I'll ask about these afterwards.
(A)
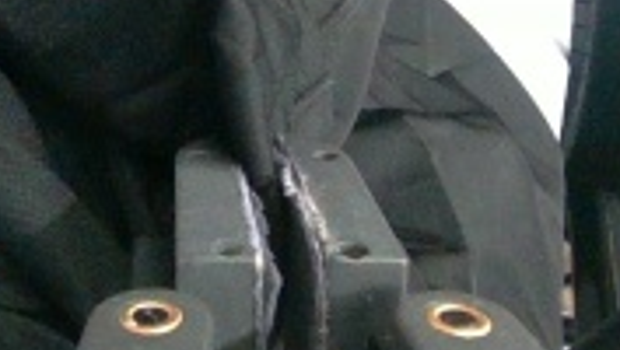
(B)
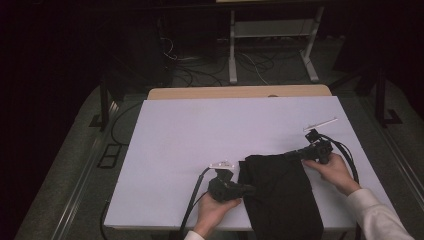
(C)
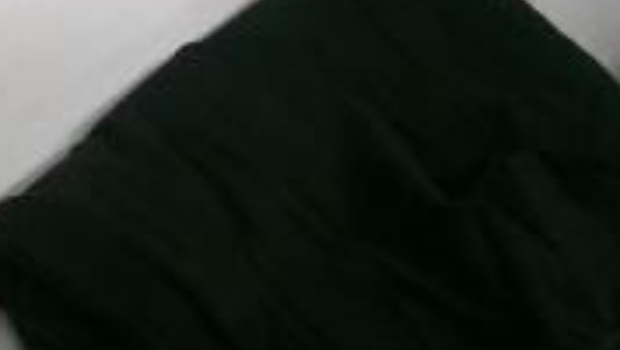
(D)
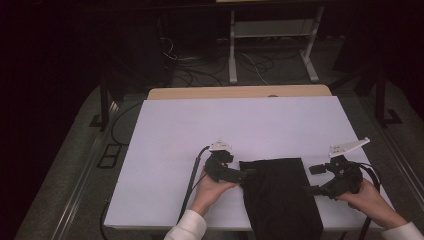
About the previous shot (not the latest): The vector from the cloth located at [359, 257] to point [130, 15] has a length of 8.5 cm.
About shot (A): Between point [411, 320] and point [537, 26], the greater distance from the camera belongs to point [537, 26].
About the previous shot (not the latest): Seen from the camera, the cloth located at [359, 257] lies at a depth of 18.4 cm.
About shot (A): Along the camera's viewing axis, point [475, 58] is 25.3 cm out.
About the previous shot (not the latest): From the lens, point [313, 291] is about 17.0 cm away.
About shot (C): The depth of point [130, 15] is 19.6 cm.
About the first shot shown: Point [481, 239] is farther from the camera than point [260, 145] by 9.1 cm.
